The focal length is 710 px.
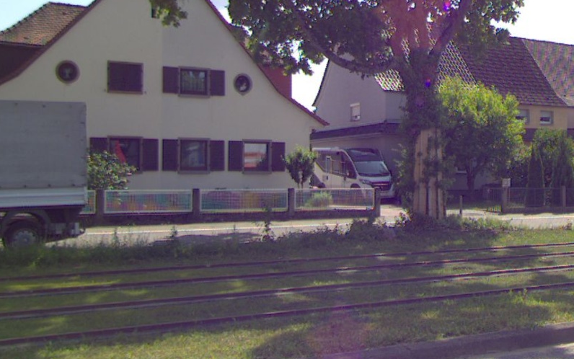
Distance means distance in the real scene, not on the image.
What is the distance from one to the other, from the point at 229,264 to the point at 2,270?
3.30 metres

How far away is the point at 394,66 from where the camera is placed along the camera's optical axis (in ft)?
56.7

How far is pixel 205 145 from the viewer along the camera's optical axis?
29625 mm

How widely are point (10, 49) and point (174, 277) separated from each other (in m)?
20.8

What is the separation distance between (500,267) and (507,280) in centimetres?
125

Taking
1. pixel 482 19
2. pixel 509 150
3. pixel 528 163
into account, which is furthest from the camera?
pixel 509 150

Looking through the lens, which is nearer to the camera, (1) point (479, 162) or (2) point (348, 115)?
(1) point (479, 162)

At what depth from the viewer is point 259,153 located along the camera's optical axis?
30686mm

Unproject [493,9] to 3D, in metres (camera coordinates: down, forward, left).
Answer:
(-4.43, 18.53, -5.59)

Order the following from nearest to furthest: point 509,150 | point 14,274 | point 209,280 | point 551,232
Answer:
point 209,280 → point 14,274 → point 551,232 → point 509,150

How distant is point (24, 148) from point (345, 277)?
722 cm

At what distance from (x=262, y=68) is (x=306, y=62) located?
7190 mm

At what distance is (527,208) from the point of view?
2709cm

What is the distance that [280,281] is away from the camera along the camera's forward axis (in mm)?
9858

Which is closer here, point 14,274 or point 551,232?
point 14,274

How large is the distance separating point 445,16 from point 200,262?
1165 cm

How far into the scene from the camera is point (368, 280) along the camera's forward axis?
9.83 m

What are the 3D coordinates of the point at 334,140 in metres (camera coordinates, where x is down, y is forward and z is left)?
(-2.24, 42.30, -2.88)

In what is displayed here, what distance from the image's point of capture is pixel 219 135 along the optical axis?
29.7 metres

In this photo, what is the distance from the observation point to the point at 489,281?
9459 mm

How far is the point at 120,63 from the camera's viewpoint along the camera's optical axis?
2829cm

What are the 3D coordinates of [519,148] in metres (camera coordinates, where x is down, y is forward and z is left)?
(-1.46, 33.29, -11.33)

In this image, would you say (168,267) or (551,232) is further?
(551,232)
